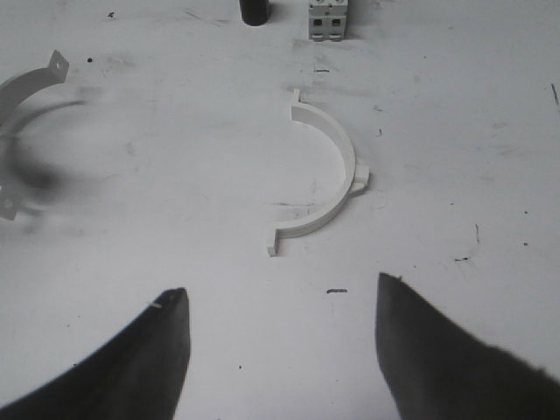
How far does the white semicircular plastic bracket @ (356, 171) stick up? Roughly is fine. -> 17mm
